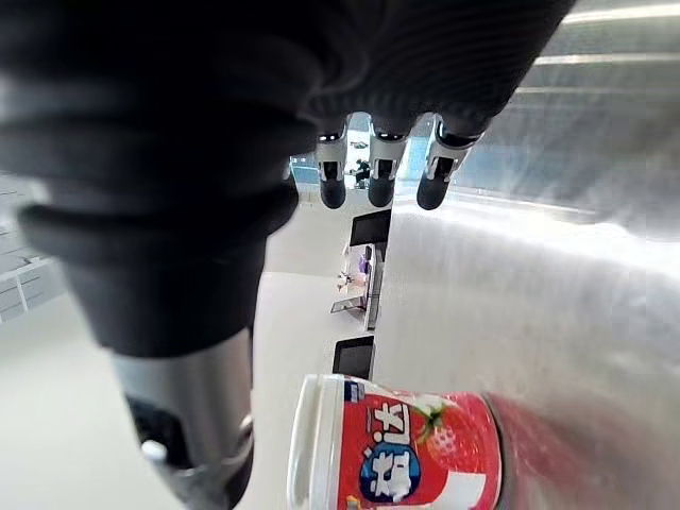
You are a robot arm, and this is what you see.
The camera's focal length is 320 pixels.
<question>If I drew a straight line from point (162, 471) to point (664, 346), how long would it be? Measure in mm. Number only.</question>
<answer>120</answer>
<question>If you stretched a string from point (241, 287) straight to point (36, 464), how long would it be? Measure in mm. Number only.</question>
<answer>1893</answer>
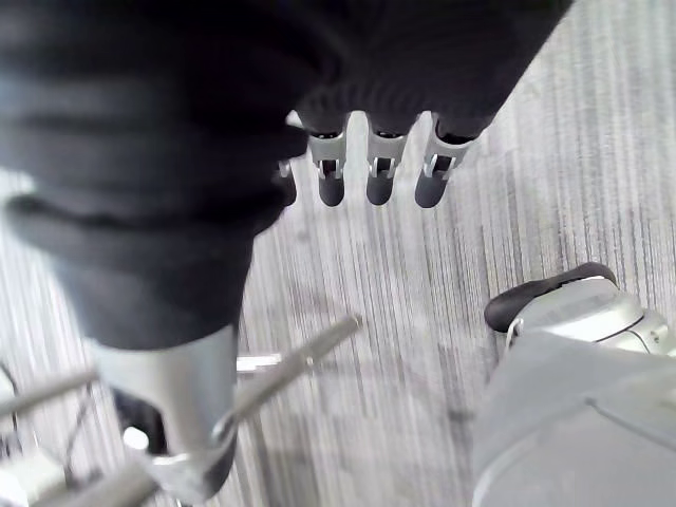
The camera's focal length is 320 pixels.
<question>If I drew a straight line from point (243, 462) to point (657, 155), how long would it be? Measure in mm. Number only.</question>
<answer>981</answer>
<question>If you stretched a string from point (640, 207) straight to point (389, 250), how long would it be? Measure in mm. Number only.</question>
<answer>368</answer>
